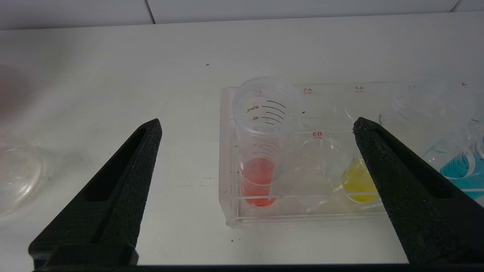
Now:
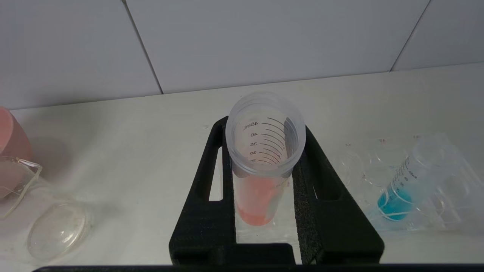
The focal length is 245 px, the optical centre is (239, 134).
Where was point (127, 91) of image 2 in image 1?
[107, 16]
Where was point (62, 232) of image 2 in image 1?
[10, 184]
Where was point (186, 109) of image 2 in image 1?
[182, 43]
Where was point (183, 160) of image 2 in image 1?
[172, 104]
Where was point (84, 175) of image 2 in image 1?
[46, 115]
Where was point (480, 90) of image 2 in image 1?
out of view
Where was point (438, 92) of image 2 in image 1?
out of view
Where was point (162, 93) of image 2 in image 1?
[153, 22]
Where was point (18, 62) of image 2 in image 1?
out of view
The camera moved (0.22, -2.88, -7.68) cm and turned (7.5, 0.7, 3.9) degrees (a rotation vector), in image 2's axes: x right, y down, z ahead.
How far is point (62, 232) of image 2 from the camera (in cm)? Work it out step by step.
Match in image 1: (10, 184)
Lens distortion: small
Without the rotation = (10, 184) rotated by (-7.5, -0.7, -3.9) degrees = (0, 236)
Shift in x = 0 - 62 = -62 px
Pixels from centre = 0 - 239 = -239 px
Depth = (focal length * move right - pixels from centre * move ahead) / shift = (245 * 0.22 - (-239) * (-7.68)) / (-62) = (53.9 - 1835.52) / (-62) = -1781.62 / (-62) = 28.7 cm
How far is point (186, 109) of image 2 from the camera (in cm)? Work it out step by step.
Match in image 1: (182, 43)
Lens distortion: small
Without the rotation = (182, 43) rotated by (-7.5, -0.7, -3.9) degrees = (176, 82)
Shift in y = 82 - 109 = -27 px
Pixels from centre = 82 - 134 = -52 px
Depth = (focal length * move down - pixels from centre * move ahead) / shift = (245 * (-2.88) - (-52) * (-7.68)) / (-27) = (-705.6 - 399.36) / (-27) = -1104.96 / (-27) = 40.9 cm
